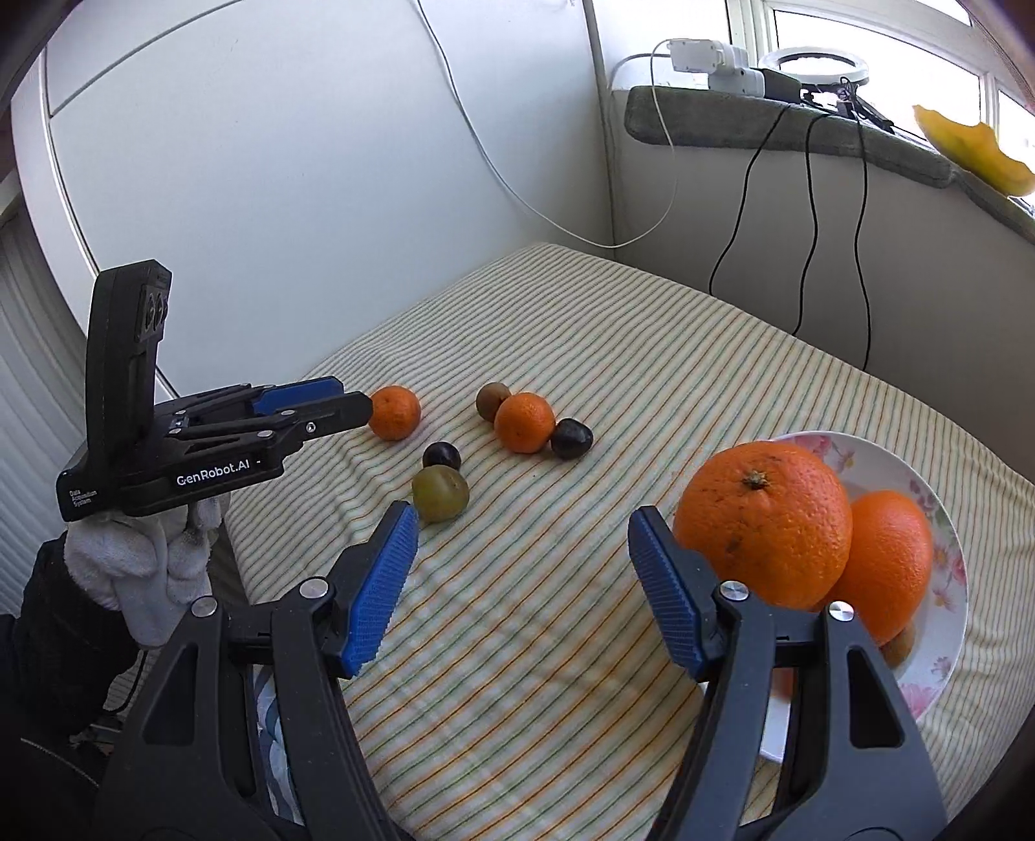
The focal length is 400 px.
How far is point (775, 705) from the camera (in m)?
0.107
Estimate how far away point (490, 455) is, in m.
0.254
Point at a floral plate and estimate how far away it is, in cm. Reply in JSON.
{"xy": [846, 453], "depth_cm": 17.1}
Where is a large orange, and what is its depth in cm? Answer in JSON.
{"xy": [763, 509], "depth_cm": 10.8}
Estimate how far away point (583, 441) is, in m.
0.234
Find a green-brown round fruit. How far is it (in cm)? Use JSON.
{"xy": [440, 489], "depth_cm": 21.2}
